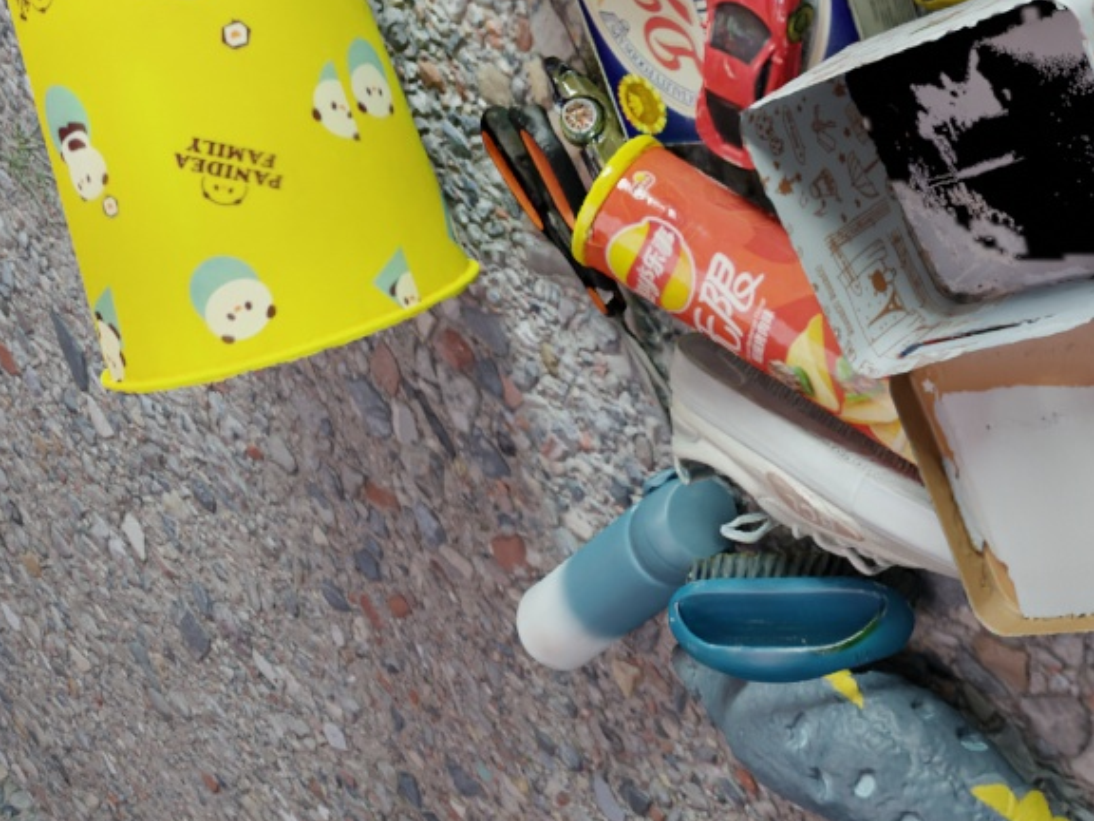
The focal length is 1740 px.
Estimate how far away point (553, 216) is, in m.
0.984
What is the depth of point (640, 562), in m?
1.052
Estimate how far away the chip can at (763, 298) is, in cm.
83.5
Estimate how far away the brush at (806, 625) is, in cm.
95.3
